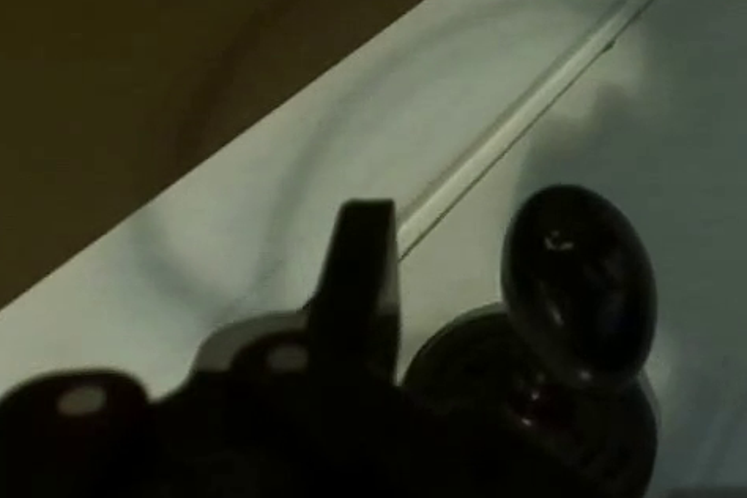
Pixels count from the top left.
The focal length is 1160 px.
Looking at the picture, what's the actual width of the black knob at 572,259? Answer in a sentence. Answer: Edge to edge, the black knob at 572,259 spans 3.5 cm.
Quick one: depth of the black knob at 572,259? Answer in a sentence. Answer: The estimated depth of the black knob at 572,259 from the camera is 26.4 cm.
